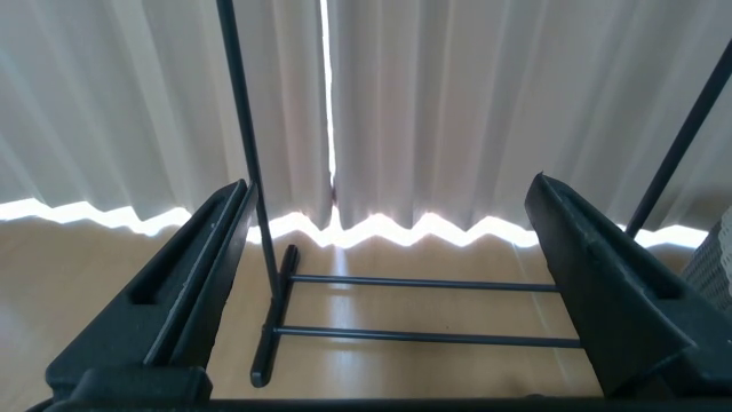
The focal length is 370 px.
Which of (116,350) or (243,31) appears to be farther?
(243,31)

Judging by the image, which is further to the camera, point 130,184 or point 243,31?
point 130,184

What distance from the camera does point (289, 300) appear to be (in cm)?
91.8

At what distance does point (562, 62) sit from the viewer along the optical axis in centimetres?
81.0

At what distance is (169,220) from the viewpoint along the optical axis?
1.142m

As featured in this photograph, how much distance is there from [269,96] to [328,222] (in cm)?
38.5

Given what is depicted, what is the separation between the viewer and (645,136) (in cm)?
89.0

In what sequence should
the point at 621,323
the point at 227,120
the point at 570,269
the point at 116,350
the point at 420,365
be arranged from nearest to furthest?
the point at 116,350
the point at 621,323
the point at 570,269
the point at 420,365
the point at 227,120

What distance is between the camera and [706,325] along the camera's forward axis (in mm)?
118

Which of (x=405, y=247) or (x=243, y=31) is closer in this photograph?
(x=243, y=31)

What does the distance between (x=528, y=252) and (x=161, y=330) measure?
1.075m

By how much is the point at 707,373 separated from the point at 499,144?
886mm

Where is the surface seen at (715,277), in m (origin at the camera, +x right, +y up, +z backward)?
(0.600, -0.127, -0.615)

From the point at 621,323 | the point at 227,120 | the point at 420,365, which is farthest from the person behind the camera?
the point at 227,120

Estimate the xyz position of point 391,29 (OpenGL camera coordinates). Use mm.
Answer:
(69, 371, -794)

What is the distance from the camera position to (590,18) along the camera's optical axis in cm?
75.3

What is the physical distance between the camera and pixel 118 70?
0.888 m

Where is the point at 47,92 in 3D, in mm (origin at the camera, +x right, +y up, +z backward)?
(-774, 274, -923)

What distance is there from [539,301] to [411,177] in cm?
44.3

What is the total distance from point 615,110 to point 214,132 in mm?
988

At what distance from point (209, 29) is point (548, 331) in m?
1.014

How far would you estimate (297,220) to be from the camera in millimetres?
1116

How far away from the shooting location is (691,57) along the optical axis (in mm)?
782
